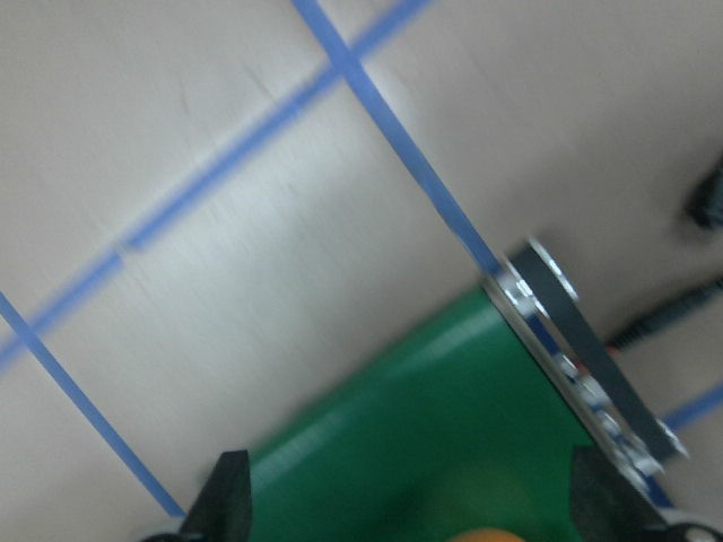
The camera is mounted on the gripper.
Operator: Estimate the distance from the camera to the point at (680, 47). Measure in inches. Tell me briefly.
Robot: 9.2 inches or so.
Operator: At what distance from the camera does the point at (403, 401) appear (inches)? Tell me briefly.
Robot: The depth is 8.2 inches.
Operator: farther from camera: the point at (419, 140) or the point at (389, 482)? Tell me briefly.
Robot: The point at (419, 140) sits farther back.
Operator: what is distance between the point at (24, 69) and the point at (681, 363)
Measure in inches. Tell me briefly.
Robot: Best guess: 14.6 inches.
